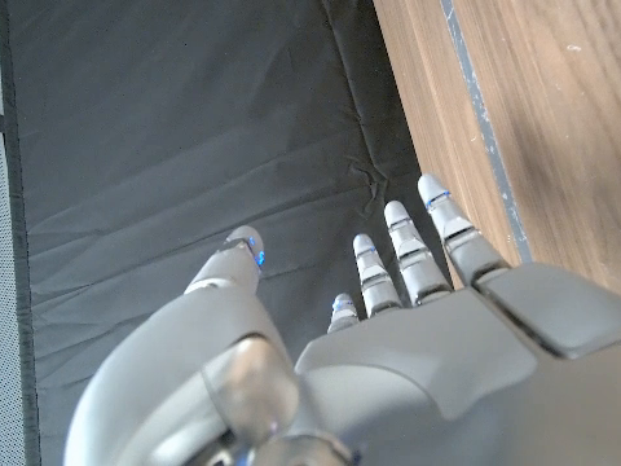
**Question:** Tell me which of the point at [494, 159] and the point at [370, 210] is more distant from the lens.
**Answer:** The point at [370, 210]

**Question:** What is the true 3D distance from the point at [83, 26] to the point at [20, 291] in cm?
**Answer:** 55.9 cm

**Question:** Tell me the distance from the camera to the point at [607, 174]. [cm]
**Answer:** 12.6 cm

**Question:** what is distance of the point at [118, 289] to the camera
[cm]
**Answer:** 60.8 cm

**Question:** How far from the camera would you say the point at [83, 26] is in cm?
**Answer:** 73.7 cm

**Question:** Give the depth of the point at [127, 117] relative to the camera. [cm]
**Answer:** 66.1 cm

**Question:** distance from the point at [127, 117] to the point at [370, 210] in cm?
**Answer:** 54.5 cm

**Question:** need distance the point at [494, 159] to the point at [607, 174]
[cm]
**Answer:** 11.0 cm

